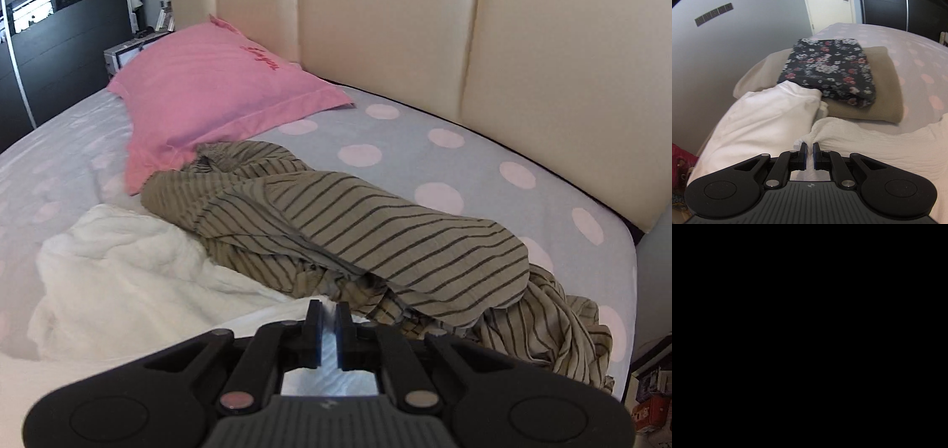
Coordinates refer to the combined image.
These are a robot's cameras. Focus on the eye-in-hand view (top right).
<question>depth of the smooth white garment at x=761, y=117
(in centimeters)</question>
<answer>It's about 24.5 cm away.</answer>
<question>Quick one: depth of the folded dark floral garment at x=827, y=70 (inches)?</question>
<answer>I'd say 12.3 in.</answer>
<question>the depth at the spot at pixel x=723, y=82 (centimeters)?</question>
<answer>Its depth is about 102.3 cm.</answer>
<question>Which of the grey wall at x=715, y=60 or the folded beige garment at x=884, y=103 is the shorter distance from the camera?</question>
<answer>It looks like the folded beige garment is nearer.</answer>
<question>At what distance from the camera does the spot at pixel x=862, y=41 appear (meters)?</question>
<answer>0.660 m, roughly.</answer>
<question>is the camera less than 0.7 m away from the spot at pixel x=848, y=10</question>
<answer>no</answer>
